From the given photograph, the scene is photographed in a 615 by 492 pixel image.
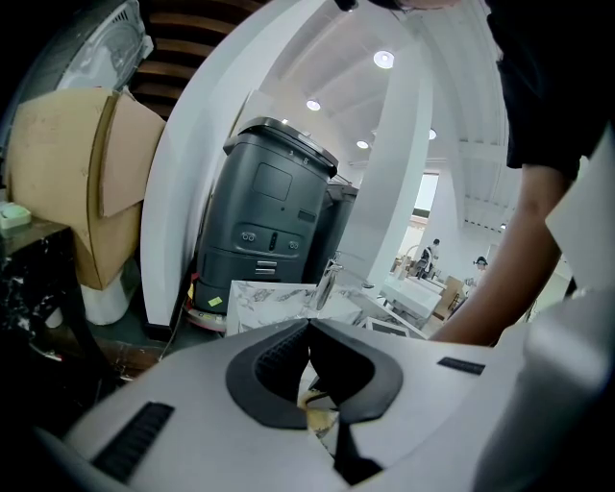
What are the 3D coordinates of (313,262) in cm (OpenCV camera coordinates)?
(5.1, 11.8, 113.6)

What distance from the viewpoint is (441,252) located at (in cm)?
361.9

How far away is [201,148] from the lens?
0.48 meters

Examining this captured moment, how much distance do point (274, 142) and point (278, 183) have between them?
170 millimetres

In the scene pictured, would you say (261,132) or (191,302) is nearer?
(261,132)

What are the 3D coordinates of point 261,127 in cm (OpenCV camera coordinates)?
(-17.2, -45.9, 44.5)

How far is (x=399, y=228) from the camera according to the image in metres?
0.62

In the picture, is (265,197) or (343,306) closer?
(343,306)

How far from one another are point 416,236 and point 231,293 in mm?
6004

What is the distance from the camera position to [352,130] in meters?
4.58

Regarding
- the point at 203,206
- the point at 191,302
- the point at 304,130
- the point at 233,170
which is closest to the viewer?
the point at 233,170

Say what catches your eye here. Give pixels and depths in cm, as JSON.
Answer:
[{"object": "tall grey machine", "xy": [268, 211], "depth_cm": 60.0}]

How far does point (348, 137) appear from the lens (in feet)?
15.68

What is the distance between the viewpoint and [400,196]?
54.6cm

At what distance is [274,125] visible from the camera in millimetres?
443

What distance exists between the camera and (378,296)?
799 millimetres

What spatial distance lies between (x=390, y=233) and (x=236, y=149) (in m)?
0.74

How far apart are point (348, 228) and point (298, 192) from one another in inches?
12.54
